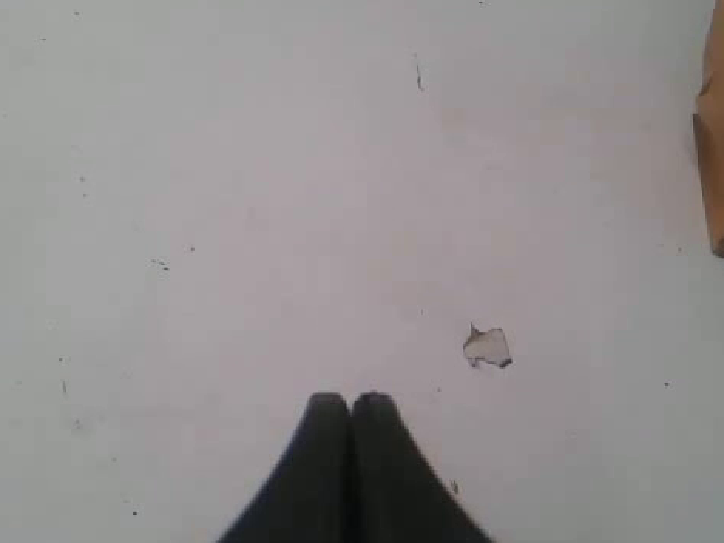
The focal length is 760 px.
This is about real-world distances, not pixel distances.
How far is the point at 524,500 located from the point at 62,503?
15.5 centimetres

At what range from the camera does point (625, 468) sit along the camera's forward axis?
0.960ft

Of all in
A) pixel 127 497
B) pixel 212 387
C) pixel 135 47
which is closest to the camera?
pixel 127 497

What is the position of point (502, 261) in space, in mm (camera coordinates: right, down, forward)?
(67, -5, 363)

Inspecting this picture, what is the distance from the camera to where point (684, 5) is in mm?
633

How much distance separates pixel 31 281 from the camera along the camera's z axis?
300 millimetres

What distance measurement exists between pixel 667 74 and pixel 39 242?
0.429 m

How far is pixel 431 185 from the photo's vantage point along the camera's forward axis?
1.291 ft

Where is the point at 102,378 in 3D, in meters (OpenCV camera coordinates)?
(-0.094, 0.039, 0.274)

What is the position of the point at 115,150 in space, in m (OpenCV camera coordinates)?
(-0.120, -0.059, 0.366)

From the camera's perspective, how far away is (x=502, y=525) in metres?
0.265

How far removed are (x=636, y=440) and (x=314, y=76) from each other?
26.9 centimetres

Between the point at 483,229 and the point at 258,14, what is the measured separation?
22.4 cm

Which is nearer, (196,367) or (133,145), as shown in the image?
(196,367)

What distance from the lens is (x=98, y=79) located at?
40.5cm

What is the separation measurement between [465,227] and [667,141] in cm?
17.6

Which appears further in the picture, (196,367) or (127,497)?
(196,367)

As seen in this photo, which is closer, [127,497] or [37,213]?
[127,497]

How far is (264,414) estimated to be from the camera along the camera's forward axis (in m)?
0.277

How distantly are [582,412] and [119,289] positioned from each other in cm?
19.1

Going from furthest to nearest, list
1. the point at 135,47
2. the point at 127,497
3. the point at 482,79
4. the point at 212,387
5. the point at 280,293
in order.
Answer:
the point at 482,79
the point at 135,47
the point at 280,293
the point at 212,387
the point at 127,497

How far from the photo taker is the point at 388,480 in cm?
8.9

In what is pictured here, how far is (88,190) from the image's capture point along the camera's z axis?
0.342 meters
